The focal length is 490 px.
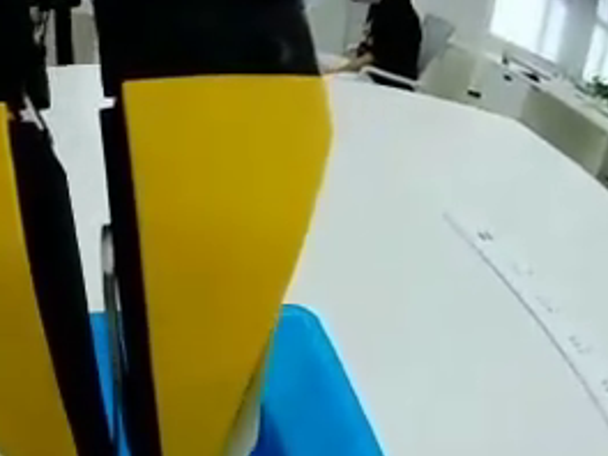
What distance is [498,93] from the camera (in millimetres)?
3059

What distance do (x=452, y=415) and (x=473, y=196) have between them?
12.21 inches

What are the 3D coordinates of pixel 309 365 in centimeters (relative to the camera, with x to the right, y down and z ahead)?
(0.3, 4.7, 16.6)

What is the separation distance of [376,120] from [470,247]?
0.957ft

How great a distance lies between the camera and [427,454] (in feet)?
0.658

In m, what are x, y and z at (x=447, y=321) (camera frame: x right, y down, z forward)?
(0.091, 0.052, 0.291)

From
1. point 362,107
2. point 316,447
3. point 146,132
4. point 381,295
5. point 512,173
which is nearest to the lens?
point 146,132

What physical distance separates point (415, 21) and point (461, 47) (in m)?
1.638

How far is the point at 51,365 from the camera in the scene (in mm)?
42

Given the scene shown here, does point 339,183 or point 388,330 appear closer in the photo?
point 388,330

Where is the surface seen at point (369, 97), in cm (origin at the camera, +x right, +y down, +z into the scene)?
(11.2, -20.5, 75.0)

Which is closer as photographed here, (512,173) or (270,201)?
(270,201)

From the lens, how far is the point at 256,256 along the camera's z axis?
49 mm

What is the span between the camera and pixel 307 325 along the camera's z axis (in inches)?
6.73

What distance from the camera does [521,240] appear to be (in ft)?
1.433

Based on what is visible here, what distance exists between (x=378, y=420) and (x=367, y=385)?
2.1 centimetres

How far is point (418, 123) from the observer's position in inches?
27.09

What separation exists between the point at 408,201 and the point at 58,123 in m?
0.334

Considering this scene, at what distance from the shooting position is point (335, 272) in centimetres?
30.2

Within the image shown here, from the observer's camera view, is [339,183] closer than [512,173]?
Yes

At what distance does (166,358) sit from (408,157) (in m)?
0.515

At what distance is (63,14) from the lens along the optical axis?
82.6 cm

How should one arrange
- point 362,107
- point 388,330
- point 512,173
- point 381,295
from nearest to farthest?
point 388,330, point 381,295, point 512,173, point 362,107
